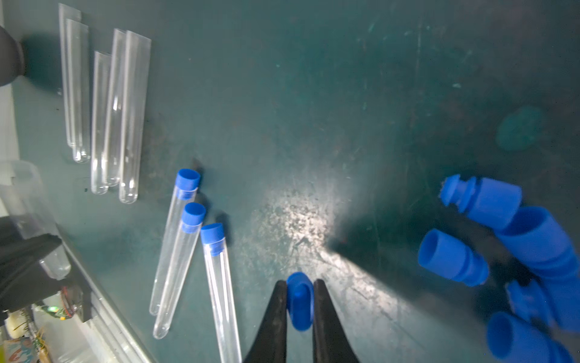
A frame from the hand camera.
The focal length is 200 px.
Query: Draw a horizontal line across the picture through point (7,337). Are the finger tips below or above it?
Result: In the picture, the finger tips are above point (7,337).
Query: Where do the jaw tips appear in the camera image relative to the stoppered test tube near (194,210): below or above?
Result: The jaw tips appear below the stoppered test tube near (194,210) in the camera image.
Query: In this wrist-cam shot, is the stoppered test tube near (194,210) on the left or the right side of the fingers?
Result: I'd say left.
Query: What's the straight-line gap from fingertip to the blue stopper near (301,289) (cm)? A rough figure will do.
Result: The blue stopper near (301,289) is 1 centimeter away.
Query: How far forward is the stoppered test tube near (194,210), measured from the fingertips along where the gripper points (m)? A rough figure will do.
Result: Roughly 0.07 meters.
